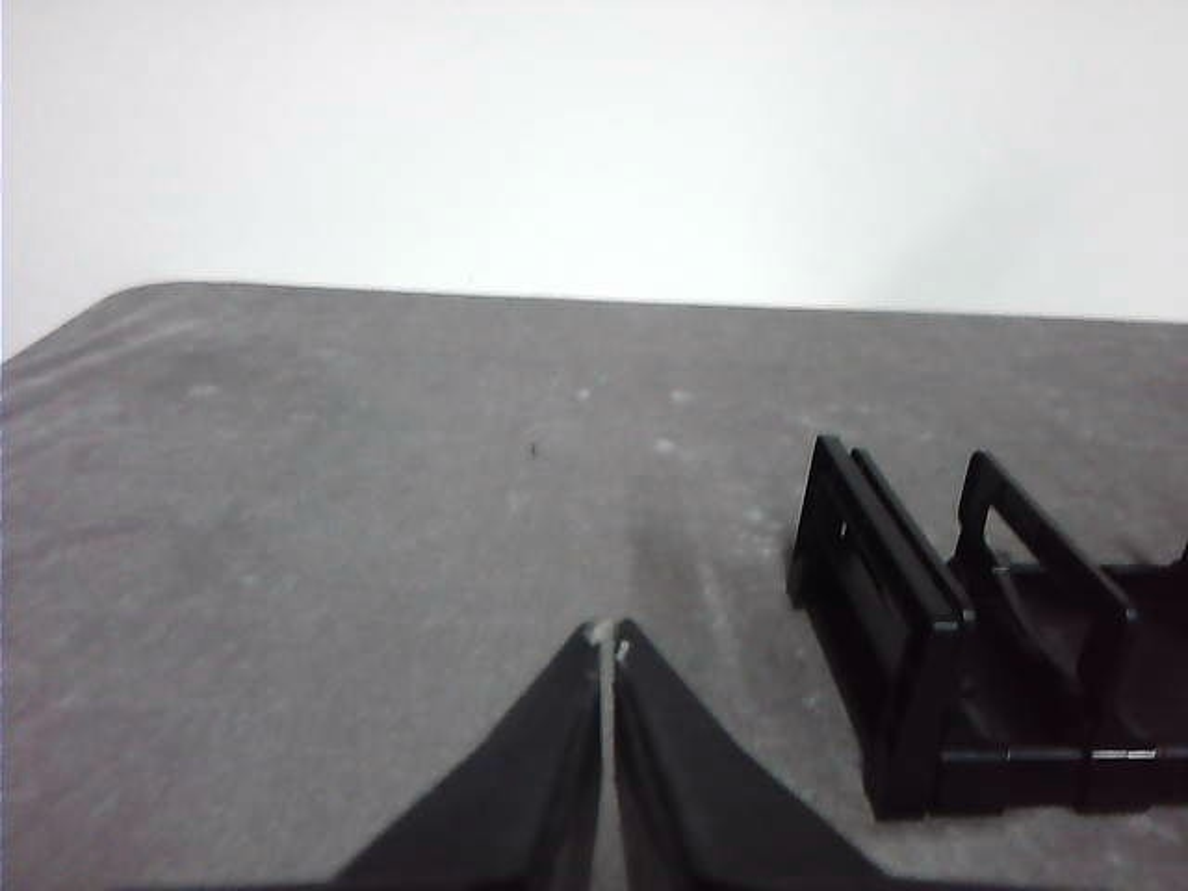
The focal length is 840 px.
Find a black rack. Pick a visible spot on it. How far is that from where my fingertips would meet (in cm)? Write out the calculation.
Where the fingertips would meet: at (614, 649), depth ≈ 12.3 cm
Black rack: at (1005, 685), depth ≈ 32.5 cm
Ahead = object depth - fingertip depth = 32.5 - 12.3 = 20.2 cm
Right of the fingertips ≈ 15.1 cm
Down from the fingertips ≈ 6.2 cm
Straight-line distance = sqrt(ahead^2 + right^2 + down^2) = sqrt(20.2^2 + 15.1^2 + 6.2^2) = 26.0 cm
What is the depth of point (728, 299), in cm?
72.5
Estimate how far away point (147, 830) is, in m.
0.255
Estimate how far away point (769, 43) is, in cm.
63.1
